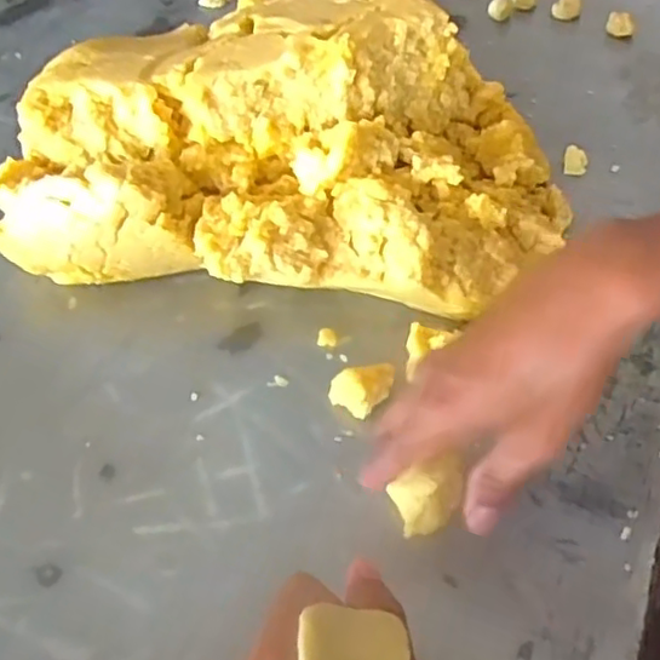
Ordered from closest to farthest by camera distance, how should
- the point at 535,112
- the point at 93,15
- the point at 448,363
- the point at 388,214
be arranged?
the point at 448,363, the point at 388,214, the point at 535,112, the point at 93,15

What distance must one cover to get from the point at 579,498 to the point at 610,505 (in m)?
0.015

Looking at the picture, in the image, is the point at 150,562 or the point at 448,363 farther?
the point at 150,562

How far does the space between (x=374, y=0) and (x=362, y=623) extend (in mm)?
355

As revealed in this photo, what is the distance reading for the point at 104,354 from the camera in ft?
1.452

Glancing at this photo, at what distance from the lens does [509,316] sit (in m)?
0.290

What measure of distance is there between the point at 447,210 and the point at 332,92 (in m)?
0.098

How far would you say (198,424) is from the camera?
0.409 meters

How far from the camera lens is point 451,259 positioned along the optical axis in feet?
1.340

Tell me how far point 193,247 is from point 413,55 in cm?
18.1

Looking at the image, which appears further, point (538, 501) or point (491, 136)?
point (491, 136)

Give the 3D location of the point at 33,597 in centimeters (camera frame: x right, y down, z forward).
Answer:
(-13.6, 12.2, 35.8)

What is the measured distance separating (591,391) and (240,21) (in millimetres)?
344

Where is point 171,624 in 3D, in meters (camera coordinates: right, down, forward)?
(-0.070, 0.131, 0.347)

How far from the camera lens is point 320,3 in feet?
1.525

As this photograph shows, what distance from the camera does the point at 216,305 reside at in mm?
461

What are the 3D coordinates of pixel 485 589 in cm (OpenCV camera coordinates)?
(7.0, 11.6, 34.3)

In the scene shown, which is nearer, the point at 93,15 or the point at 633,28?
the point at 633,28

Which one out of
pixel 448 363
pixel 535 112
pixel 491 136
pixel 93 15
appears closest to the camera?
pixel 448 363

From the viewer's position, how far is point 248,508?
37.9cm

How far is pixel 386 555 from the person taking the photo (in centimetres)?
35.5

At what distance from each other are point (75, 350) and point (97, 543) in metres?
0.122

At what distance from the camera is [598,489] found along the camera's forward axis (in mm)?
365
